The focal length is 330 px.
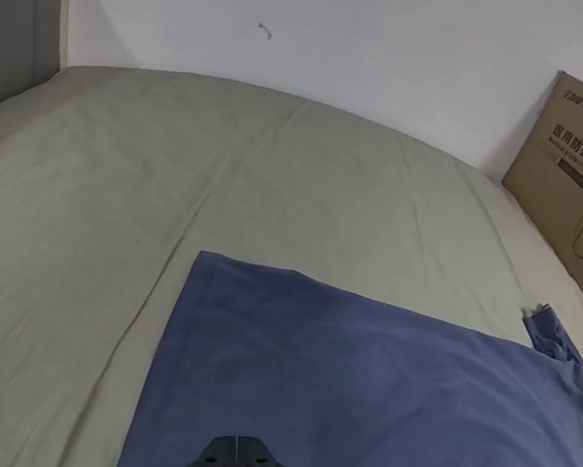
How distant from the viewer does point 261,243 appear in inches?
13.06

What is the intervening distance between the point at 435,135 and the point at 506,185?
0.337 m

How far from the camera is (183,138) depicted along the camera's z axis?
480 millimetres

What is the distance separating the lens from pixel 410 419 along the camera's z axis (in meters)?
0.221

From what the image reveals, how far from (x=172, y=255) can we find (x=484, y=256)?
1.596ft

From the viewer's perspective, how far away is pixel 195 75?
834 mm

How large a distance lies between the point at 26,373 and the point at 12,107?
2.034 feet

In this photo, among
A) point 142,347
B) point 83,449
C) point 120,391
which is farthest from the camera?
point 142,347

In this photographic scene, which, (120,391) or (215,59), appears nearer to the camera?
(120,391)

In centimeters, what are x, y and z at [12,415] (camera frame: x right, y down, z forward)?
(-17.2, 10.6, 13.0)

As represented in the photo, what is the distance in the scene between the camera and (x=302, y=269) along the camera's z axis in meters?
0.321

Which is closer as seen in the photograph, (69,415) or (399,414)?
(69,415)

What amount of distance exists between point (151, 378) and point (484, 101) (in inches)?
45.04

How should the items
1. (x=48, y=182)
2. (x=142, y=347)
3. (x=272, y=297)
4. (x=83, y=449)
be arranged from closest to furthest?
(x=83, y=449) → (x=142, y=347) → (x=272, y=297) → (x=48, y=182)

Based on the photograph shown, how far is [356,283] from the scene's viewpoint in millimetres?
331

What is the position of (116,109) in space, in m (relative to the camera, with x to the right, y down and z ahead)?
(-0.309, -0.244, 0.530)

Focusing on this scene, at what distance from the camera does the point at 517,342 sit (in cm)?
35.6

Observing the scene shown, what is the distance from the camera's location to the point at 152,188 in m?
0.355

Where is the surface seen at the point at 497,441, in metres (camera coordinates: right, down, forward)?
(0.202, 0.177, 0.228)

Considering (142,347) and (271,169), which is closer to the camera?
(142,347)

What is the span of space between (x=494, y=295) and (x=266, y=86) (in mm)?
783

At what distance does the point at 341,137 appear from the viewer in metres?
0.697

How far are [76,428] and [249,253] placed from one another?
8.46 inches
